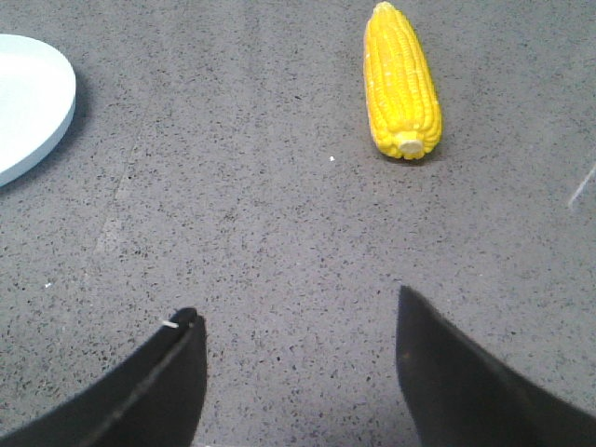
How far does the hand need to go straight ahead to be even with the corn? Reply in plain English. Close to 235 mm.
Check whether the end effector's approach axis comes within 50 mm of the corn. No.
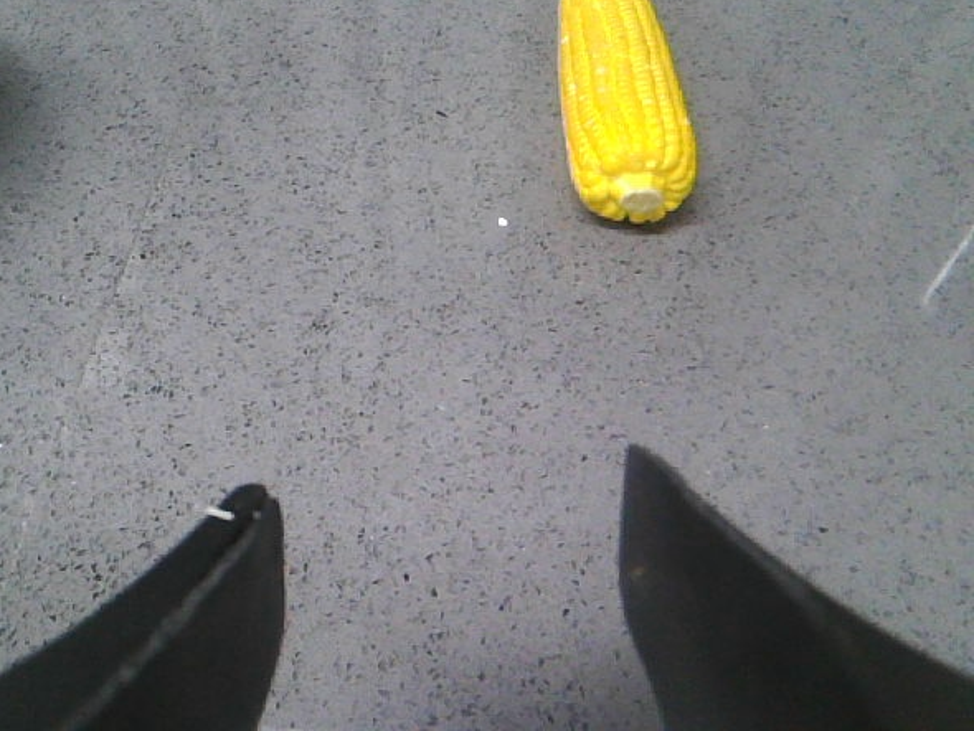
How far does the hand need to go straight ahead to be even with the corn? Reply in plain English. Close to 233 mm.
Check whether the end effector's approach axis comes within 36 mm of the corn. No.
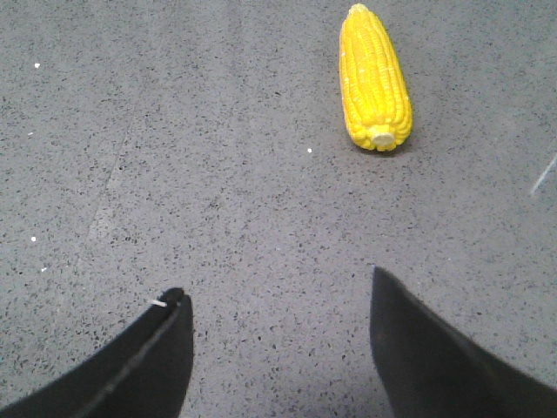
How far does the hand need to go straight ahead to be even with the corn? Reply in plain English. Close to 234 mm.
